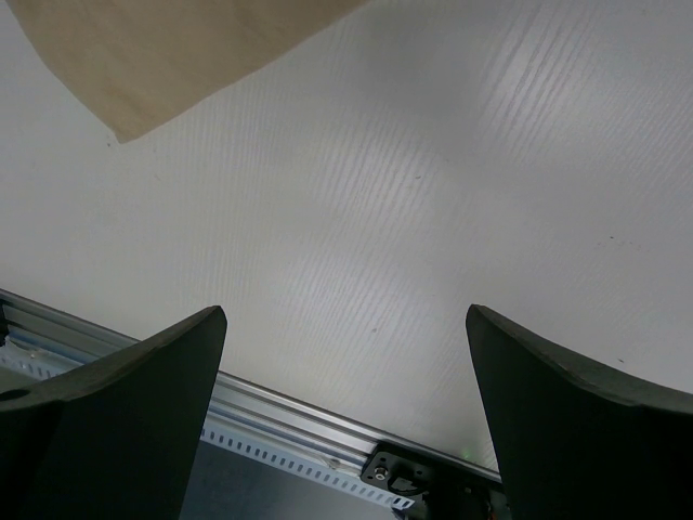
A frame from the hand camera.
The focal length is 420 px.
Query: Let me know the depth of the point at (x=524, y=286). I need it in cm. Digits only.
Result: 29.9
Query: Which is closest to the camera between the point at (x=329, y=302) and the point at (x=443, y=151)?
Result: point at (x=443, y=151)
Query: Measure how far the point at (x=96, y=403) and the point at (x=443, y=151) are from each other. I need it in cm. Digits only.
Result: 23.0
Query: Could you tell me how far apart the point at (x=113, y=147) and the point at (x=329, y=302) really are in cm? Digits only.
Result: 19.6
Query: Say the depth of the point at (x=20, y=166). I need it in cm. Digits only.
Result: 32.7
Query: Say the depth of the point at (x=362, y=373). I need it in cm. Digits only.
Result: 38.1
